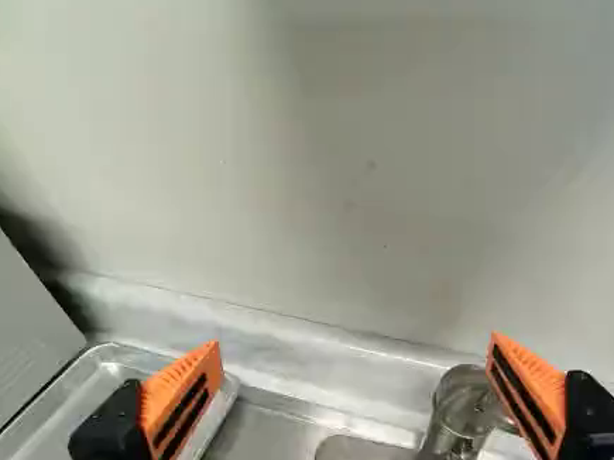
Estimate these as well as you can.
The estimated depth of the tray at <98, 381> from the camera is 0.483 metres.
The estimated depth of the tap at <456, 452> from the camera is 0.229 metres.
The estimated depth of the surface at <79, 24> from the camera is 0.305 metres.
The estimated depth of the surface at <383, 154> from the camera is 0.264 metres.
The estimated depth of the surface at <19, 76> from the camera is 0.361 metres.
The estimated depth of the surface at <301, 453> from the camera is 0.364 metres.
